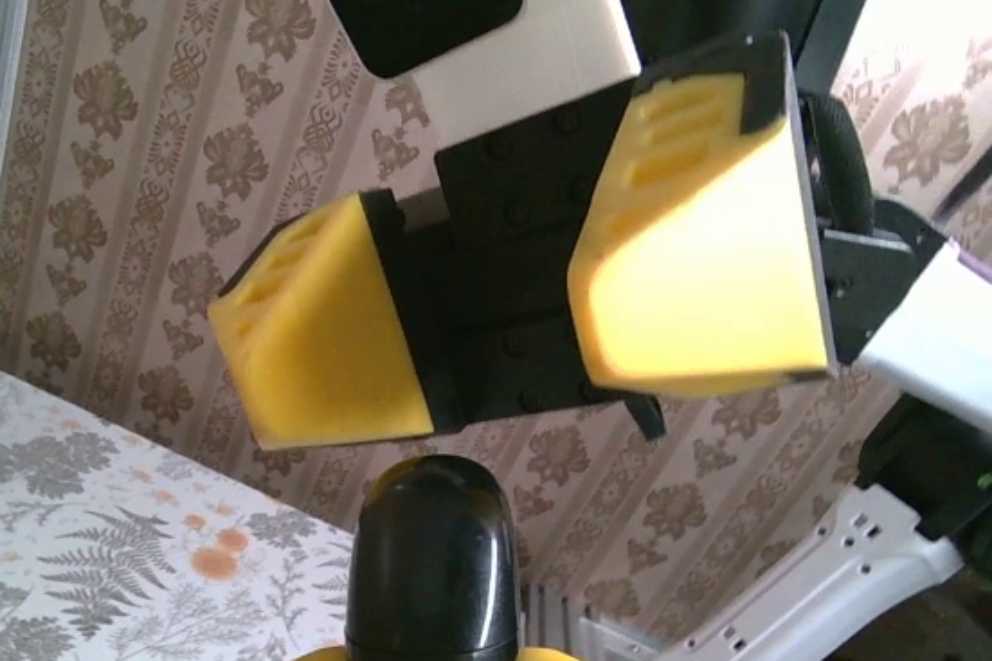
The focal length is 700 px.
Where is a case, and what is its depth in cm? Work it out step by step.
Location: (434, 604)
Endpoints: (346, 651), (519, 651)
Size in the image = 519 - 346 = 173 px
True size ≈ 1.9 cm
Distance = focal length × true size / size in the image = 700 × 1.9 / 173 = 7.7 cm
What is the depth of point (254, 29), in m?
0.638
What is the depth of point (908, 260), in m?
0.235
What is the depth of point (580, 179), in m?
0.155
